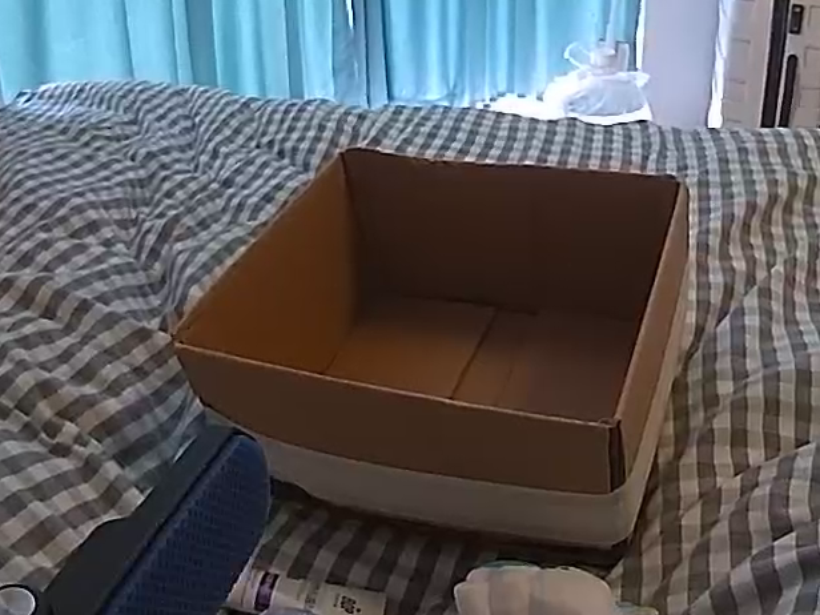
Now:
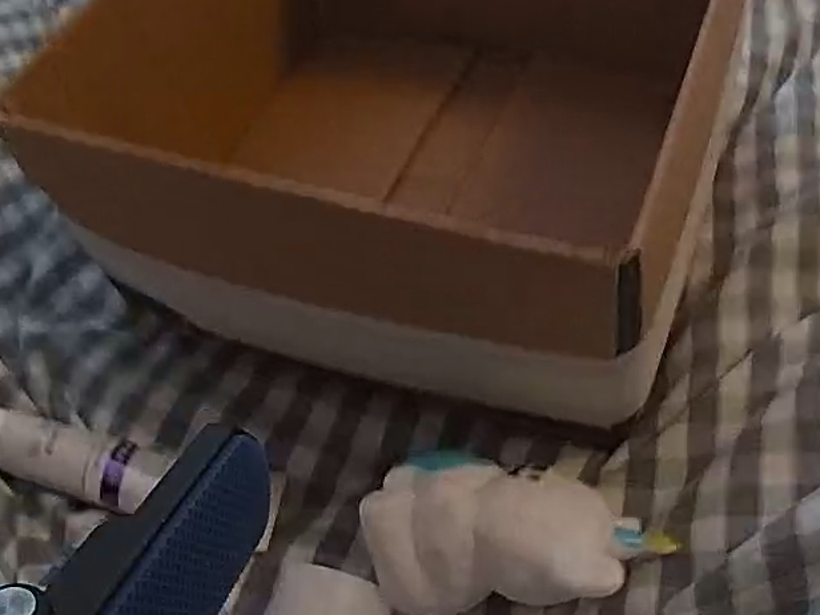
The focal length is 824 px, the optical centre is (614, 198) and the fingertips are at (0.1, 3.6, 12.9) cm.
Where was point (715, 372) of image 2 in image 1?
[678, 512]
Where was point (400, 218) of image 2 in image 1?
[461, 406]
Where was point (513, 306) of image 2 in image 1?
[547, 459]
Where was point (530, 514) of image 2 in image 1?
[565, 588]
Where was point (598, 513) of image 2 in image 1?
[605, 590]
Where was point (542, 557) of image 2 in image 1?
[575, 610]
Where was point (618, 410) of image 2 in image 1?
[614, 534]
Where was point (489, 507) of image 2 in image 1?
[538, 584]
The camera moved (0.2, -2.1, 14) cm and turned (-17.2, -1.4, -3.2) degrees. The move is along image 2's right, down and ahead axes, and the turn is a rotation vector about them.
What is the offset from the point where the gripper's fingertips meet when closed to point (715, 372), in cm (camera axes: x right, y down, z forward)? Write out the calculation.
Match in image 1: (678, 512)
Lens distortion: too large to triangulate
Estimated depth ≈ 25.9 cm
Right of the camera = (x − centre x) × depth ÷ focal length = (715 − 614) × 25.9 ÷ 824 = 3.2 cm
Down from the camera = (y − centre y) × depth ÷ focal length = (372 − 198) × 25.9 ÷ 824 = 5.5 cm
Offset = (right, down, depth) − fingertips = (3.2, 5.5, 25.9) − (0.1, 3.6, 12.9) = (3.1, 1.9, 13.0) cm
Would closing now pinch that exact spot? no
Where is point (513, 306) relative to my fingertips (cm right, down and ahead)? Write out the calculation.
Match in image 1: (547, 459)
Lens distortion: too large to triangulate
Estimated depth ≈ 19.8 cm
Right of the camera = (x − centre x) × depth ÷ focal length = (513 − 614) × 19.8 ÷ 824 = -2.4 cm
Down from the camera = (y − centre y) × depth ÷ focal length = (306 − 198) × 19.8 ÷ 824 = 2.6 cm
Offset = (right, down, depth) − fingertips = (-2.4, 2.6, 19.8) − (0.1, 3.6, 12.9) = (-2.5, -1.0, 6.9) cm
Would closing now pinch that exact spot? no
